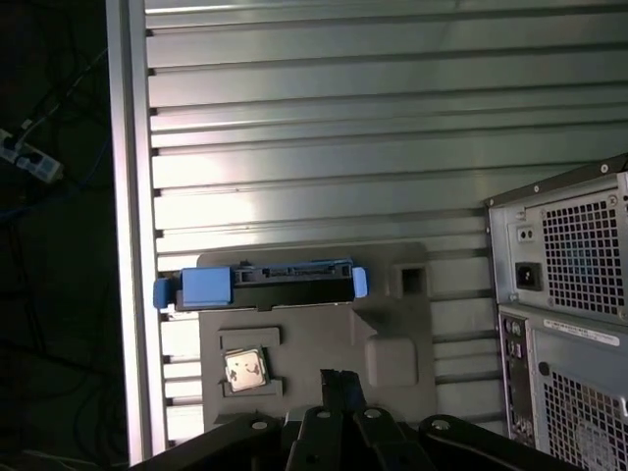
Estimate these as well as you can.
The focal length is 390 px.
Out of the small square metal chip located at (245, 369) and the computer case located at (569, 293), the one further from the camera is the small square metal chip.
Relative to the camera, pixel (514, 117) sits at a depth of 15 inches.
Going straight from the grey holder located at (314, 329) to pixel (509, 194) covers 8 inches.
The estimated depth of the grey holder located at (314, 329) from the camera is 14 inches.
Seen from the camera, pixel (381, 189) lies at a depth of 15 inches.
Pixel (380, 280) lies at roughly 14 inches from the camera.
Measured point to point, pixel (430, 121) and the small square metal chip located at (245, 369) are 12 inches apart.
